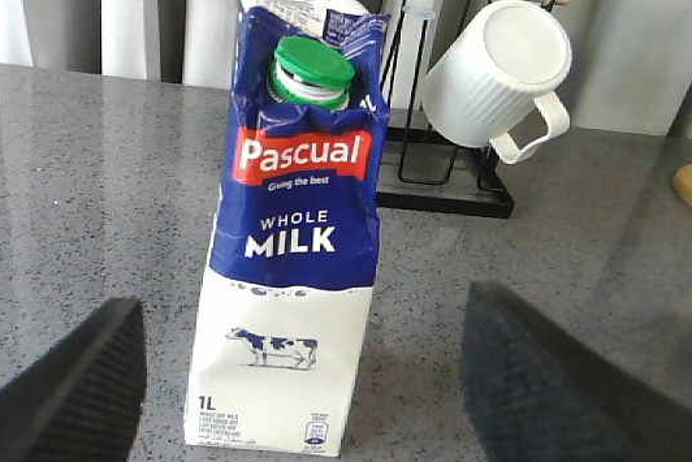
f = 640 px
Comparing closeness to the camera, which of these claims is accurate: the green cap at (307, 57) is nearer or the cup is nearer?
the green cap is nearer
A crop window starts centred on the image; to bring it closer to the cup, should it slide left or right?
right
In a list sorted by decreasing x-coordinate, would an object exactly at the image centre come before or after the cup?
after
